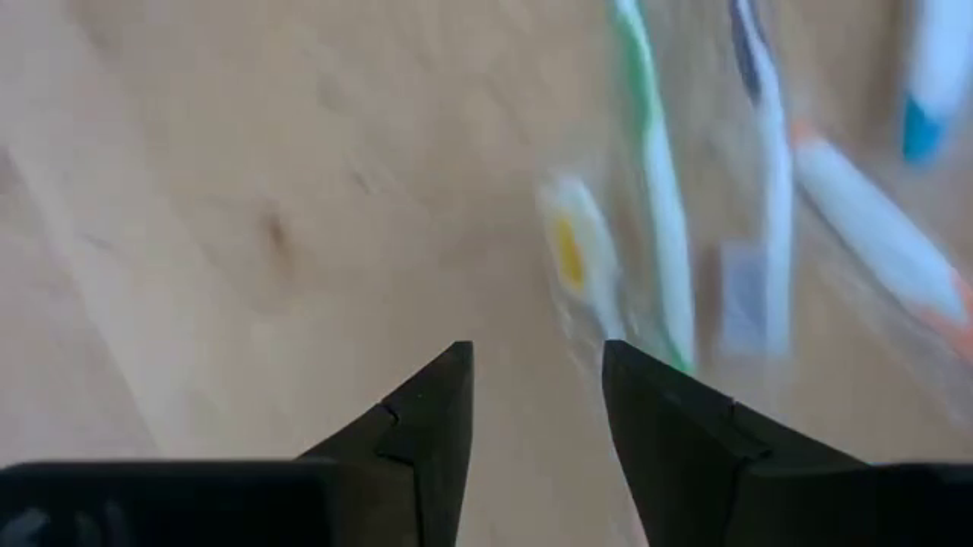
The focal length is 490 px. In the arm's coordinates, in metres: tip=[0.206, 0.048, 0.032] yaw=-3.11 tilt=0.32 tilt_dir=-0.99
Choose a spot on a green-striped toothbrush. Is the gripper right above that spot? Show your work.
Green-striped toothbrush: pixel (656, 198)
Going straight down, the gripper lands at: (545, 329)
Error right in the image ≈ 0.029 m
Error up in the image ≈ 0.037 m
Image right, in the arm's axes = (cos(yaw), sin(yaw)) = (cos(-3.11), sin(-3.11)) = (-1.000, -0.032)
Image up, in the arm's axes = (-sin(yaw), cos(yaw)) = (0.032, -1.000)
Move = error right × image right + error up × image up = 0.029 × (-1.000, -0.032) + 0.037 × (0.032, -1.000) = (-0.028, -0.038) m
New position = tip + move = (0.206, 0.048) + (-0.028, -0.038) = (0.178, 0.010) m
Length of the move = √((-0.028)² + (-0.038)²) = 0.047 m
Lined up (within 0.02 m)? 0.047 ≥ 0.02, so no
